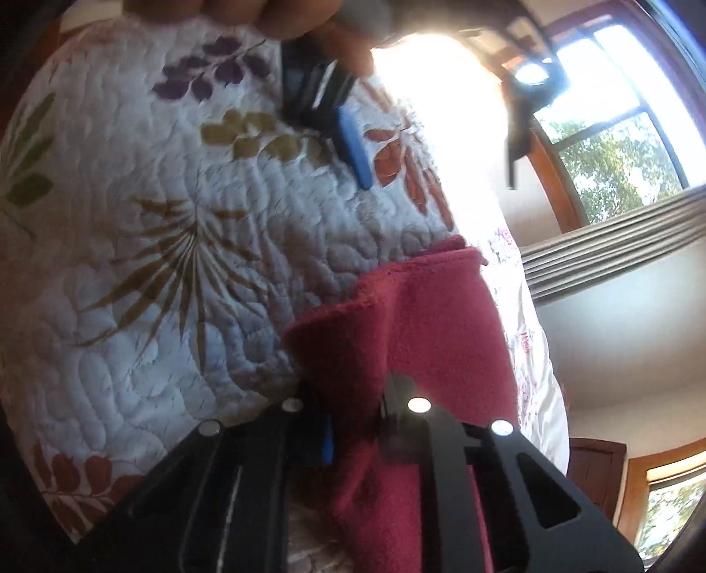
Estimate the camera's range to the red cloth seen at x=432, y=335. around 17.8 centimeters
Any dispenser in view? no
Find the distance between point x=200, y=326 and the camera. around 11.5 centimeters
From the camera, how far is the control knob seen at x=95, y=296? not in frame
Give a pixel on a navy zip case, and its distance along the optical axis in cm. not visible
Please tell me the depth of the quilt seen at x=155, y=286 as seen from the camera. around 10.4 centimeters
